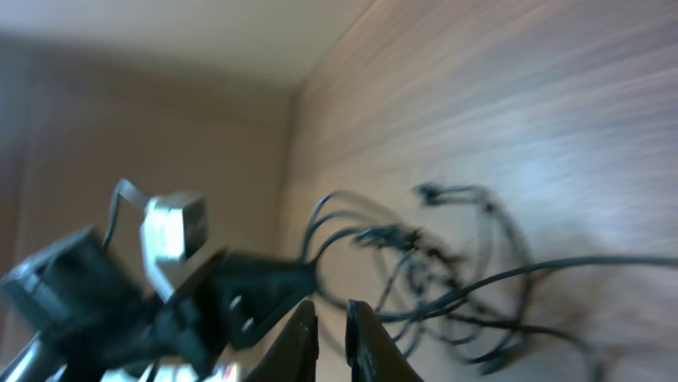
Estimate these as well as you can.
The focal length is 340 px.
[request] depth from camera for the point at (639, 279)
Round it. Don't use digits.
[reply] Seven inches.
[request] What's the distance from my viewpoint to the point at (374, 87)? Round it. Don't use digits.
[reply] Twenty inches.
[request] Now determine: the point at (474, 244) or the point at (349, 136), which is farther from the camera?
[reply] The point at (349, 136).
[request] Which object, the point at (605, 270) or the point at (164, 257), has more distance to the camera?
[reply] The point at (164, 257).
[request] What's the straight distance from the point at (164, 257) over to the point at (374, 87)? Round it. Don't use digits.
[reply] Fourteen inches.
